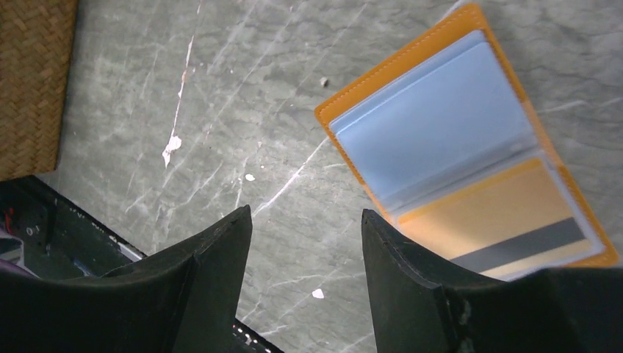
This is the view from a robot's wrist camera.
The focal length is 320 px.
**Question:** How far is the card holder seen at (470,151) from the end of the gripper fingers? Measure in meters. Round it.
**Answer:** 0.10 metres

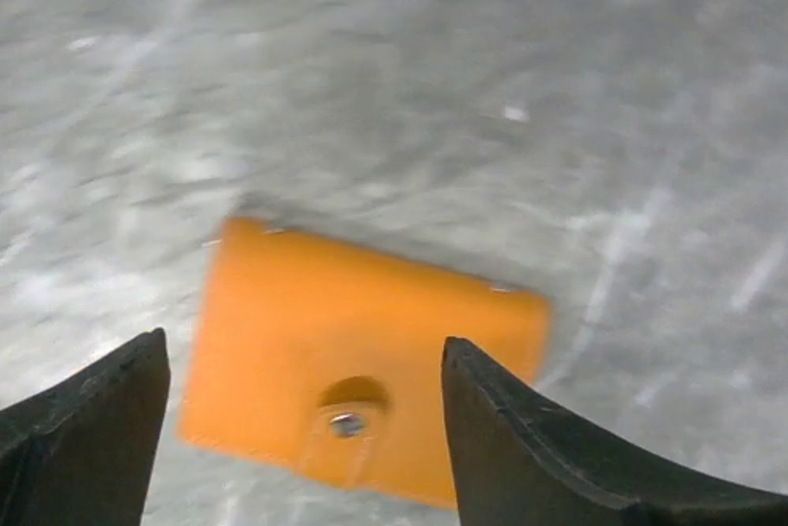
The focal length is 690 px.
**Question:** How far is the card holder seen at (363,345) from the end of the gripper fingers? Measure in meters. Round it.
**Answer:** 0.07 metres

